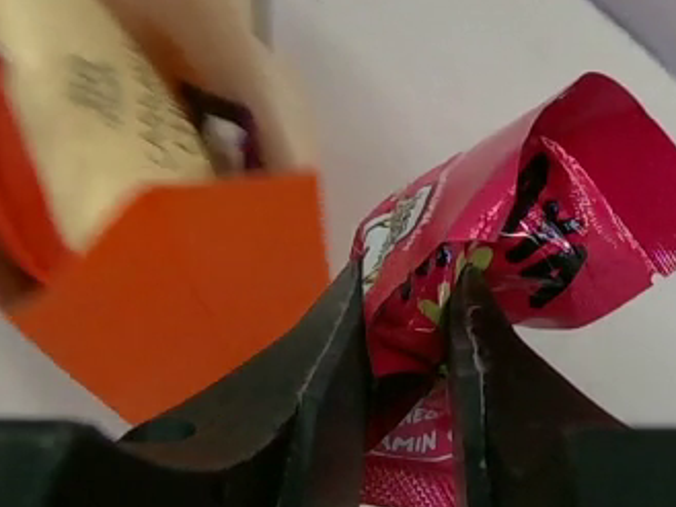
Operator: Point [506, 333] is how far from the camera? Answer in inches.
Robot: about 4.2in
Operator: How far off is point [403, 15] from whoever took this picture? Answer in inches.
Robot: about 24.3in
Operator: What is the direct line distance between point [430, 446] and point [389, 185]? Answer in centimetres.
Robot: about 43.1cm
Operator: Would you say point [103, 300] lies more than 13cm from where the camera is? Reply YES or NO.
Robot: YES
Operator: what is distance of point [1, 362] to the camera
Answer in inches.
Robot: about 20.2in
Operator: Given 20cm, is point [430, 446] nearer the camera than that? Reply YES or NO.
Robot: YES
